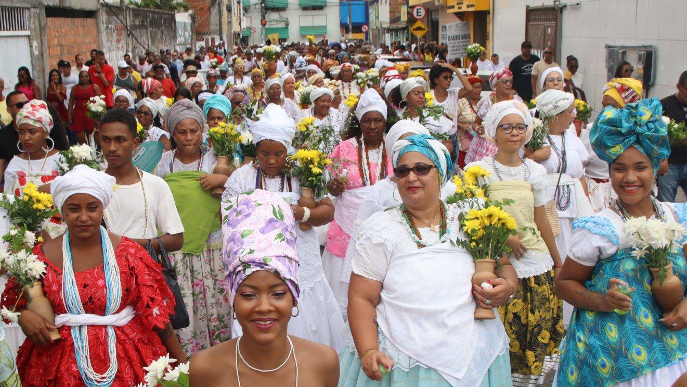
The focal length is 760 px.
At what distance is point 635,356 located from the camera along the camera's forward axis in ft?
12.8

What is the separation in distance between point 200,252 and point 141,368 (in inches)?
86.7

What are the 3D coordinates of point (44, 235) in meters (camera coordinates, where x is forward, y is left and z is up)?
(4.77, 1.92, -0.27)

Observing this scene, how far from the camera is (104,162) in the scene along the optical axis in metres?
7.02

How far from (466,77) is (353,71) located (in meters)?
4.69

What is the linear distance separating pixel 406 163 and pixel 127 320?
178 centimetres

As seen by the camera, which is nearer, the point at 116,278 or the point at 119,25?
the point at 116,278

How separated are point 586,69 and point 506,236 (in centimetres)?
1779

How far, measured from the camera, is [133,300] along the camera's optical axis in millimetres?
4133

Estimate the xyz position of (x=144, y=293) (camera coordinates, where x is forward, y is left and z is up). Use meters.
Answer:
(4.11, 1.09, -0.55)

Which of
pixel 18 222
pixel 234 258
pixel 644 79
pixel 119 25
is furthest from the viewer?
pixel 119 25

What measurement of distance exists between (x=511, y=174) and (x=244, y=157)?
8.01 feet

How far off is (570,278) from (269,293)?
1937mm

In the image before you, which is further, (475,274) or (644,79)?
(644,79)

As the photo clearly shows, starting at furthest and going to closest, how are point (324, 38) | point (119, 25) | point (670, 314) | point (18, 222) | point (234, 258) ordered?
point (324, 38), point (119, 25), point (18, 222), point (670, 314), point (234, 258)

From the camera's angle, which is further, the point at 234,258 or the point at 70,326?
the point at 70,326

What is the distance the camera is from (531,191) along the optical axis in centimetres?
575

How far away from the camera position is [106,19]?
26.6 metres

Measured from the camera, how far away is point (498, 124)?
20.2ft

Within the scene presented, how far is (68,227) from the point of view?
417cm

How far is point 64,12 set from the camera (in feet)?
75.4

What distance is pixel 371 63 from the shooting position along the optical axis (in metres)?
22.3

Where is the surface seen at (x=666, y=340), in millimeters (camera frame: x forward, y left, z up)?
(3948, -1634, -748)
